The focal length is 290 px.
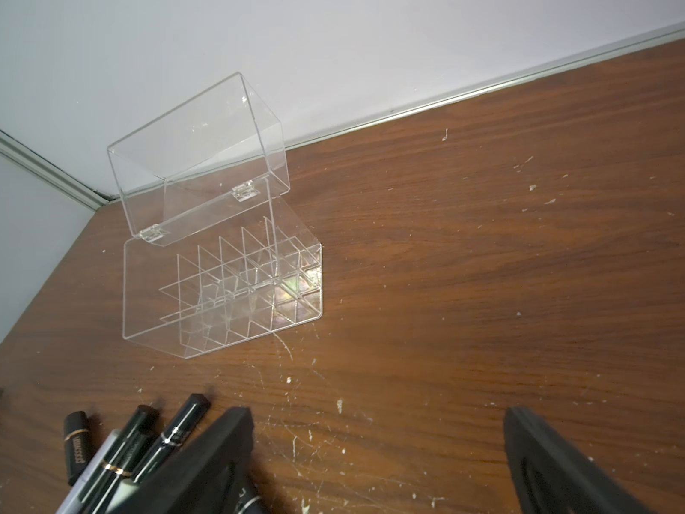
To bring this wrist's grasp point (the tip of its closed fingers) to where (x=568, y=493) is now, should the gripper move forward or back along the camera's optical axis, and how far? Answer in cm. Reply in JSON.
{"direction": "back", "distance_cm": 3.5}

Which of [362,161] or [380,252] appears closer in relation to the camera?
[380,252]

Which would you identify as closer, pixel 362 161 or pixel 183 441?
pixel 183 441

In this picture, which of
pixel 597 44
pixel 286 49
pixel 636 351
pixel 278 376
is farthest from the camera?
pixel 286 49

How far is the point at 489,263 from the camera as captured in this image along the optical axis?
24.4 cm

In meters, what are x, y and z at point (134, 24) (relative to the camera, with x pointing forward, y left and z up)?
(0.407, 0.277, 0.290)

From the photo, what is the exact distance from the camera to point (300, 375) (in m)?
0.269

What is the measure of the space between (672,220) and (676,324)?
3.21 inches

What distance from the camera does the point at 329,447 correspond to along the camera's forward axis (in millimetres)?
225

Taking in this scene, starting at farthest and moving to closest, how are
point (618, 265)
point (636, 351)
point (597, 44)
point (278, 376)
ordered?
point (597, 44) → point (278, 376) → point (618, 265) → point (636, 351)

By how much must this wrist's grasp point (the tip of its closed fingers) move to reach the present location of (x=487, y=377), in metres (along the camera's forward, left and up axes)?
(0.107, -0.098, -0.031)

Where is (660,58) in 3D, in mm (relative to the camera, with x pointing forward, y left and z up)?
(275, -336, 197)

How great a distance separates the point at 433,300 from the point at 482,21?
0.307 meters

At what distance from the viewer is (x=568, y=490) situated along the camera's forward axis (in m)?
0.059

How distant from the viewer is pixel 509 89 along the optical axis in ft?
1.131

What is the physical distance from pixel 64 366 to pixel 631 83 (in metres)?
0.794

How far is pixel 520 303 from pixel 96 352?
1.774ft

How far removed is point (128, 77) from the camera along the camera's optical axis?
0.475 metres

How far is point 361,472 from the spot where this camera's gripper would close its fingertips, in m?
0.147

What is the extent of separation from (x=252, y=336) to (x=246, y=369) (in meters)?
0.032

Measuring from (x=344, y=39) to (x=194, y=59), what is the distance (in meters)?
0.224

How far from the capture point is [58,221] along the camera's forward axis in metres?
0.699

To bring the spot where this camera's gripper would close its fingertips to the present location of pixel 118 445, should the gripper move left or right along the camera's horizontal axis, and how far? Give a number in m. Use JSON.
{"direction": "left", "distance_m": 0.230}

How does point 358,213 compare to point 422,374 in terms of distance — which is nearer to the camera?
point 422,374

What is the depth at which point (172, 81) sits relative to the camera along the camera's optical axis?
0.464 metres

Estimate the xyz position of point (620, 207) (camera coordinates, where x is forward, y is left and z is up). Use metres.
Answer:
(0.219, -0.230, 0.038)

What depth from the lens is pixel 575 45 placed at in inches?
12.17
